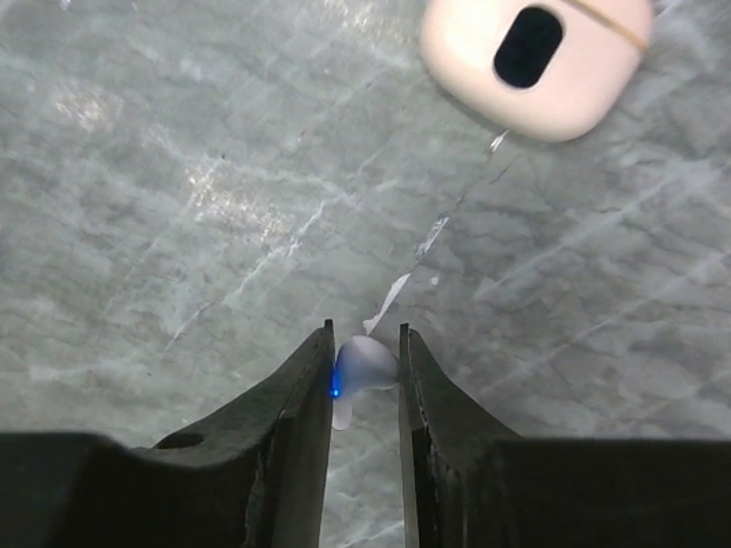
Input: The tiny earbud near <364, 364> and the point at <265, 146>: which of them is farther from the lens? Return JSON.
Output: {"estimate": "point at <265, 146>"}
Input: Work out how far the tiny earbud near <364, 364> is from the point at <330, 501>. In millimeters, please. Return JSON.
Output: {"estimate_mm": 76}
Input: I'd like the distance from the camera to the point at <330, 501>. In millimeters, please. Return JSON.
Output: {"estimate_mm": 189}
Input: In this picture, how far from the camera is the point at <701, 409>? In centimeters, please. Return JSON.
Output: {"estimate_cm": 16.9}
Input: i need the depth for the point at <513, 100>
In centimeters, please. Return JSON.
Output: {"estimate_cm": 13.2}
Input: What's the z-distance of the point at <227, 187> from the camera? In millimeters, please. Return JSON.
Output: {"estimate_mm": 165}
